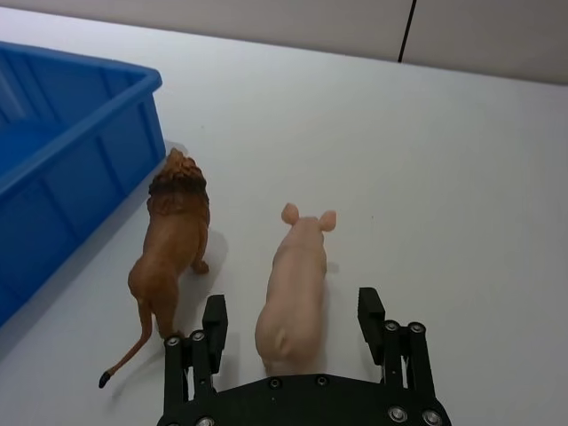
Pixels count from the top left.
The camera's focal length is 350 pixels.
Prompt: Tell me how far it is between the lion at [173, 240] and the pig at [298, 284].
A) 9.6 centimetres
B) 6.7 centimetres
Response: B

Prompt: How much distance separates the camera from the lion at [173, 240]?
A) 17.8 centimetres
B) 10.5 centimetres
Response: A

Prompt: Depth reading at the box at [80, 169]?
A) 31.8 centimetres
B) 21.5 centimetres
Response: B

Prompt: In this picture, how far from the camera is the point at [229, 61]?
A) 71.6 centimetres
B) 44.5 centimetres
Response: B

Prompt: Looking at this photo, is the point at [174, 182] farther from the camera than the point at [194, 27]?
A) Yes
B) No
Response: B

